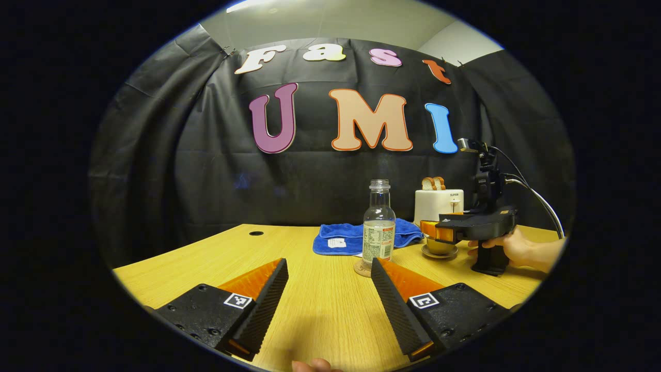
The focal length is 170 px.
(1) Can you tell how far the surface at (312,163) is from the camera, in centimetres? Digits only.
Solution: 64.0
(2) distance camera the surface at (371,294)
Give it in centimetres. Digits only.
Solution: 20.0
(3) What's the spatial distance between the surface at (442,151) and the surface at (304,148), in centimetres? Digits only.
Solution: 60.6
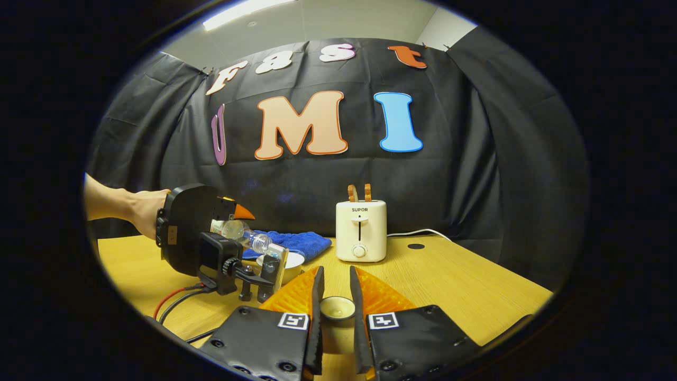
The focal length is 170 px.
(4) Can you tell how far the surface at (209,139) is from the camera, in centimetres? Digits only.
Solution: 66.8
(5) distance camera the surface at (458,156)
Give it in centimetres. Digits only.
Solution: 53.1
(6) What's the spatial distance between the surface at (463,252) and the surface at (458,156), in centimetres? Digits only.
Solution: 41.2
